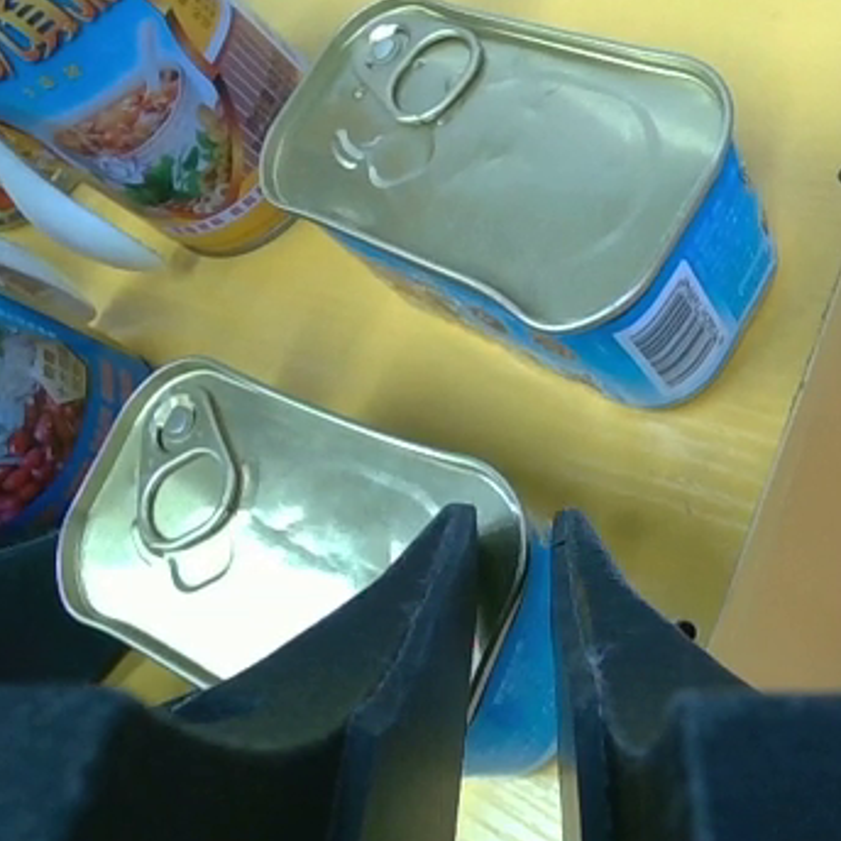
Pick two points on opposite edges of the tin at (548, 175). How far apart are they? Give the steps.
True size: about 10.7 cm
Opposite edges: (319, 61), (765, 284)
Size in the image = sqrt((765 - 319)^2 + (284 - 61)^2) = 499 px
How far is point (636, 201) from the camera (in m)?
0.162
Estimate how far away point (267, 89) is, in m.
0.241
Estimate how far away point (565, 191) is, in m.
0.170
